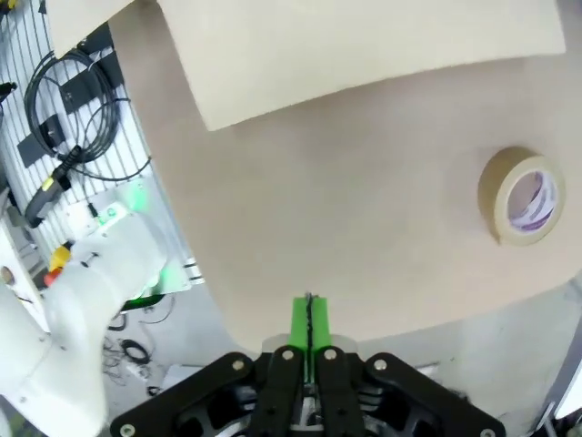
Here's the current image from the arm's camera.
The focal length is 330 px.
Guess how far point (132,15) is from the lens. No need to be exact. about 0.29 m
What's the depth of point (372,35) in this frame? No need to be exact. about 0.21 m
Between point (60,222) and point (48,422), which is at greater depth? point (60,222)
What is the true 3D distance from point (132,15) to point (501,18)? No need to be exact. about 0.39 m
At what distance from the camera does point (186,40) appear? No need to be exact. about 0.22 m
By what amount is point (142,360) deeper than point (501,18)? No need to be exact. about 1.50 m
